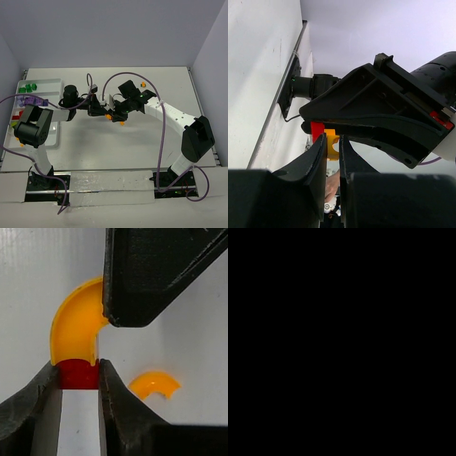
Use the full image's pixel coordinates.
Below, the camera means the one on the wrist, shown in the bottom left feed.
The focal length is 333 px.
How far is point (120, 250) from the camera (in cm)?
9.7
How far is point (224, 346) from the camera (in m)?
0.282
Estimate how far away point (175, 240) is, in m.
0.097
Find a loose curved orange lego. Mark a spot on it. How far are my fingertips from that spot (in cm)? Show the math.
Where the fingertips would meet: pixel (80, 366), depth ≈ 14.9 cm
Loose curved orange lego: pixel (153, 383), depth ≈ 28.3 cm
Forward = object depth - fingertip depth = 28.3 - 14.9 = 13.4 cm
Right of the fingertips ≈ 5.8 cm
Down from the fingertips ≈ 3.2 cm
Straight-line distance = sqrt(forward^2 + right^2 + down^2) = sqrt(13.4^2 + 5.8^2 + 3.2^2) = 14.9 cm
